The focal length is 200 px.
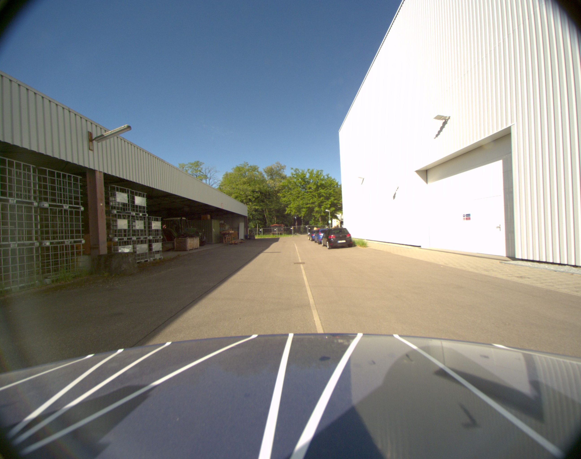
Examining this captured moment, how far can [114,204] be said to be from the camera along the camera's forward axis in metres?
8.36

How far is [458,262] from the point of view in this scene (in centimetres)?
768

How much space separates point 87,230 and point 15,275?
3.52 metres

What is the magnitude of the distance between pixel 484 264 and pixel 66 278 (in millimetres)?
13821

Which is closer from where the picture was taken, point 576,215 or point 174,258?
point 576,215

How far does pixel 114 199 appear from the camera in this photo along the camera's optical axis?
8375 millimetres

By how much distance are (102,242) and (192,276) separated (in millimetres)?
3765

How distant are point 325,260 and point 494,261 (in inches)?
259

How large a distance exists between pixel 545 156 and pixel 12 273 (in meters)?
16.0

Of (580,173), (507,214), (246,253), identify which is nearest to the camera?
(580,173)

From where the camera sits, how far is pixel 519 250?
250 inches

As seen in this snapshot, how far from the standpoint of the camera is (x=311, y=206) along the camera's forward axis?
1675 inches

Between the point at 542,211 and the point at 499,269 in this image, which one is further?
the point at 499,269

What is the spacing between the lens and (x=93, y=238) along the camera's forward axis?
767cm

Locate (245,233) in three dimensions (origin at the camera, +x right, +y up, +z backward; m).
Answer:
(-7.61, -0.27, -33.62)

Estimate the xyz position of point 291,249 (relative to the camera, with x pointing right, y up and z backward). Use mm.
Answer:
(-51, -1492, -17319)

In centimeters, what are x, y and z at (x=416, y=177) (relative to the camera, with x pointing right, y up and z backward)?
(698, 302, -1143)

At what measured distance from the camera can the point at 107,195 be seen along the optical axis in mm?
8252

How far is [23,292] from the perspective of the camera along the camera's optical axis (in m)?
5.53

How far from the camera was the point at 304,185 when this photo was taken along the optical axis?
154 ft

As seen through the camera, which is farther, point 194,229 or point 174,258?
point 194,229

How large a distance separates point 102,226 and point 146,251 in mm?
2718

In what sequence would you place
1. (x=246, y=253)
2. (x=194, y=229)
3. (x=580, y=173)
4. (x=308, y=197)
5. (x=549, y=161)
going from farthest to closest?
(x=308, y=197) → (x=194, y=229) → (x=246, y=253) → (x=549, y=161) → (x=580, y=173)
